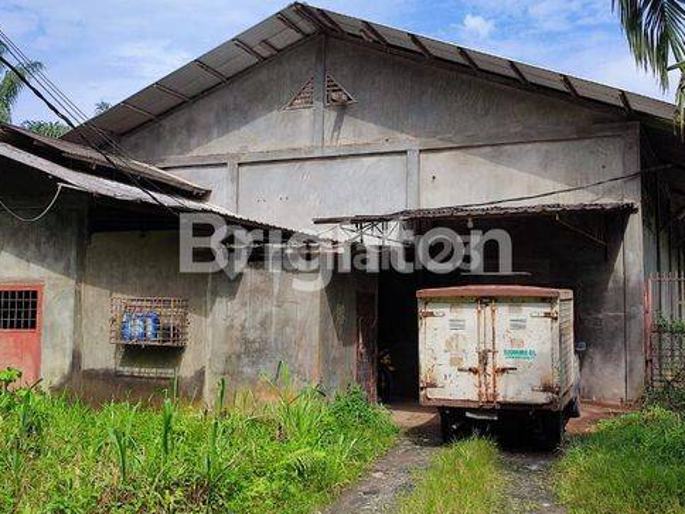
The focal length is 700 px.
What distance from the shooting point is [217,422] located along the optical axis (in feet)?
22.6

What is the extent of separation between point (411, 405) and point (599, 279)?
4224 mm

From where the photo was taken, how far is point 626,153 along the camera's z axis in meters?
12.5

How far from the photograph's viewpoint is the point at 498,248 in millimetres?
13861

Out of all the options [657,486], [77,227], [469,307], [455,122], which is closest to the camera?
[657,486]

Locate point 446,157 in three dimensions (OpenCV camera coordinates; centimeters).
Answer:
(208, -198, 1395)

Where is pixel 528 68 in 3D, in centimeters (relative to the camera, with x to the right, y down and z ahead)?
(331, -335, 1238)

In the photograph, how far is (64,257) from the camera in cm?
1116

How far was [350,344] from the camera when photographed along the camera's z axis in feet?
36.7

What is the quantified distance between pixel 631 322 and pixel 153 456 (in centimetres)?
932

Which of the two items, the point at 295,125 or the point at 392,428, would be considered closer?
the point at 392,428

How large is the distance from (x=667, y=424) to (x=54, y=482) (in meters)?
7.67

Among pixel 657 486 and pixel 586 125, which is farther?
pixel 586 125

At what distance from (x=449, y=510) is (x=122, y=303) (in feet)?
21.6

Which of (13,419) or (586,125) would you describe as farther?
(586,125)

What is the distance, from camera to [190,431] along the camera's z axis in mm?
7724

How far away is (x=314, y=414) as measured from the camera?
8.65 m

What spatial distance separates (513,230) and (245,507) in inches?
359

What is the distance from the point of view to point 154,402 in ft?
34.5

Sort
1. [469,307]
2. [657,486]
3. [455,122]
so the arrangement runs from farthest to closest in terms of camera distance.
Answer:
1. [455,122]
2. [469,307]
3. [657,486]

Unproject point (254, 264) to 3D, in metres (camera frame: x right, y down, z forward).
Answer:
(-1.28, 0.10, 10.13)

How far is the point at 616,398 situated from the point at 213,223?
7.75 m

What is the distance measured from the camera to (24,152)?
1099 cm
